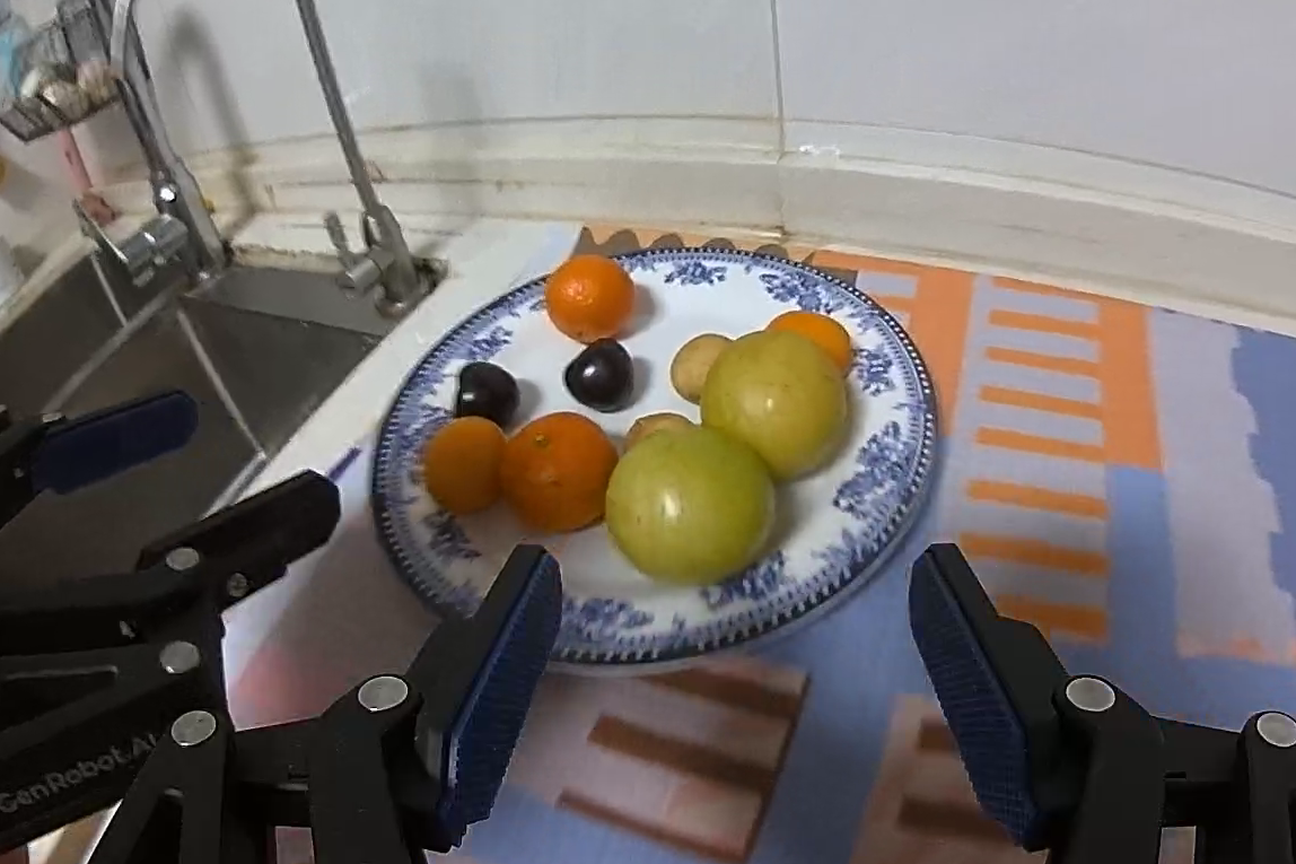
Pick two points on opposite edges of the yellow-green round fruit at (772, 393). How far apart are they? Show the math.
Actual size ≈ 4.9 cm
Edges: (719, 353), (840, 444)
Apparent size = √((840 - 719)² + (444 - 353)²) = 151 px
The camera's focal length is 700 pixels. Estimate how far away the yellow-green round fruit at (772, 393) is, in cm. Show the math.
Depth = focal length · actual size / apparent size = 700 · 4.9 / 151 = 22.7 cm
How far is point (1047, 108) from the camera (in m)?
0.292
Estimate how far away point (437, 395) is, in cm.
27.7
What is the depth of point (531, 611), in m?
0.096
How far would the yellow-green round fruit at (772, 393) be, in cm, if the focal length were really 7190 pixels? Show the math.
Depth = focal length · actual size / apparent size = 7190 · 4.9 / 151 = 233.3 cm
